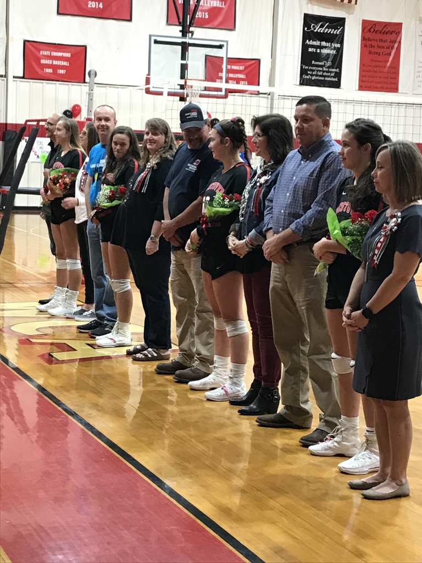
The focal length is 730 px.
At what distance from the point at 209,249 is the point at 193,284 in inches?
19.5

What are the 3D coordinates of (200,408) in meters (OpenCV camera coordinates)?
(-0.06, 0.73, 4.23)

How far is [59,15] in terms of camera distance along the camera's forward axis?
16375 mm

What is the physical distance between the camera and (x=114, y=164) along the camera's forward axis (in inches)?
219

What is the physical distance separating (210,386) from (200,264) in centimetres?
77

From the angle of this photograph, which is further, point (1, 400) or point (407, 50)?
point (407, 50)

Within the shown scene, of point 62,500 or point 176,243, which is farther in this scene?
point 176,243

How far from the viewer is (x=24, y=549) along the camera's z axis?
8.16ft

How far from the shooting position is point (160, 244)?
519cm

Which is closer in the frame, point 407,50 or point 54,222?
point 54,222

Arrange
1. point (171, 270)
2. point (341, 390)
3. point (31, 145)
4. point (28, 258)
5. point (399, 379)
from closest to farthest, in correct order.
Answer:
point (399, 379) < point (341, 390) < point (171, 270) < point (31, 145) < point (28, 258)

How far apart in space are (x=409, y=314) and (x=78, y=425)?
184cm

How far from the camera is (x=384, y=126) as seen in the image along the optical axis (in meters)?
16.8

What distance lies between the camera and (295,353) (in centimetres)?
388

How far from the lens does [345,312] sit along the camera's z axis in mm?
3037

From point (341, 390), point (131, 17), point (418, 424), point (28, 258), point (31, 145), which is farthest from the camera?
point (131, 17)

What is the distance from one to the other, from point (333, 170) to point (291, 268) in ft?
1.73

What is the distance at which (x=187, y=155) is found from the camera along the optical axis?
15.4ft

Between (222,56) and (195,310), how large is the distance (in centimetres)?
1060

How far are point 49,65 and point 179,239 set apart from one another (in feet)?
42.7

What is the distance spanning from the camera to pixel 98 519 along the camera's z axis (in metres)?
2.73

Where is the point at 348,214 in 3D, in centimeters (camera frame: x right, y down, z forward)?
(61, -30, 326)

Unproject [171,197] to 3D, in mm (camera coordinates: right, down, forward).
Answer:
(-257, -545, 4742)
